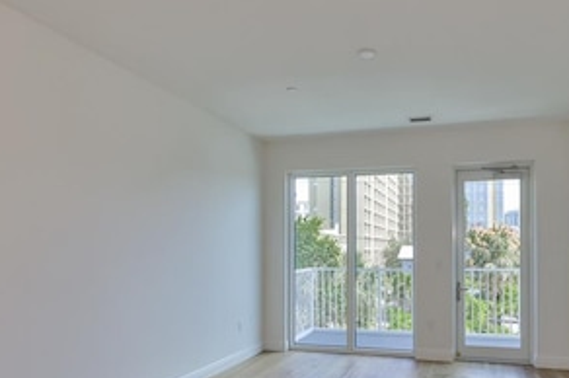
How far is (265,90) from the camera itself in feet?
13.4

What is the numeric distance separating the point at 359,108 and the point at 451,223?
1.67 m

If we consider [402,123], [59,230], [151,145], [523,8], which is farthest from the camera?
[402,123]

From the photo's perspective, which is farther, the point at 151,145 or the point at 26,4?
the point at 151,145

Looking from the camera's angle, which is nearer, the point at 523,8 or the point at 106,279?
the point at 523,8

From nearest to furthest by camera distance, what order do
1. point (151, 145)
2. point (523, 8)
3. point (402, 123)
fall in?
1. point (523, 8)
2. point (151, 145)
3. point (402, 123)

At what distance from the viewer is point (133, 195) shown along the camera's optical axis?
373 cm

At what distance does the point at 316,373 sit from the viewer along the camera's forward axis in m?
4.50

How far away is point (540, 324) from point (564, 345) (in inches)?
12.5

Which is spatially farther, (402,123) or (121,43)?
(402,123)

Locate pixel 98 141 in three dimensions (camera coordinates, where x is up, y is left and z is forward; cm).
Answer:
(29, 121, 346)

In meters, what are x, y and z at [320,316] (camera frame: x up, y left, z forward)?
(-1.62, -0.49, 5.78)

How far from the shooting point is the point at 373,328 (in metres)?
5.40

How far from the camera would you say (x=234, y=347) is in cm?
497

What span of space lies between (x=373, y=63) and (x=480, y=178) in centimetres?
237

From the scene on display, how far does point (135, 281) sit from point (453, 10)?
2.84m

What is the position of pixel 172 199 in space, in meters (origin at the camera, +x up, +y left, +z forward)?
(-0.12, 0.89, 4.16)

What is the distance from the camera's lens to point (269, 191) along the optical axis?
5.81m

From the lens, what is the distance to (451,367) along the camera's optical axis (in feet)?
15.0

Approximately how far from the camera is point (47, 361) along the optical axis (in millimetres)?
2953

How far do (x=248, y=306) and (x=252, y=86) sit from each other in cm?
252

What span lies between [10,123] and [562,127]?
15.6 ft

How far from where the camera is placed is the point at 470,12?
2.61 metres
